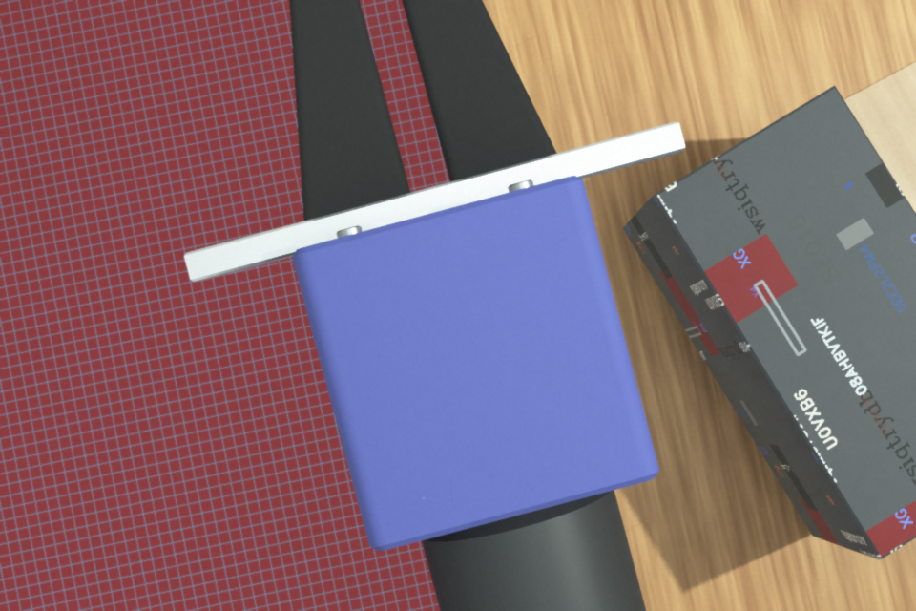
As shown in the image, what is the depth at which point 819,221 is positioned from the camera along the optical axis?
431mm

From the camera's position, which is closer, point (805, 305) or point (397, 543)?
point (397, 543)

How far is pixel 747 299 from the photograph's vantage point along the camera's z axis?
430mm

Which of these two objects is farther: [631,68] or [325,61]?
[631,68]

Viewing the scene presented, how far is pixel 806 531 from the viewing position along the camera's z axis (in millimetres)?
507

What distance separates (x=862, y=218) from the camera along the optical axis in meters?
0.431

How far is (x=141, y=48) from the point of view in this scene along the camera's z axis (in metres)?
1.454

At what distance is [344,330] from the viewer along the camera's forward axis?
26.6 cm

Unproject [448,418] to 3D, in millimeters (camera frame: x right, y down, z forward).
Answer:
(-2, 21, 266)

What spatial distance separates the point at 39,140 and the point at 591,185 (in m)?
1.052

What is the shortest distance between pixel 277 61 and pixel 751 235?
108.3 cm

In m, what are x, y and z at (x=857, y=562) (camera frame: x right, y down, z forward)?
(0.143, 0.092, 0.507)

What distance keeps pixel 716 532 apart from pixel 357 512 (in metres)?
0.942

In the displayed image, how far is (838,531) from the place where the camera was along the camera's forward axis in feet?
1.502

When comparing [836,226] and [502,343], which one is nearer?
[502,343]

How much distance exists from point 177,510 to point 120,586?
0.094 meters

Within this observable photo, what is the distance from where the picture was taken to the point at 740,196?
432 mm
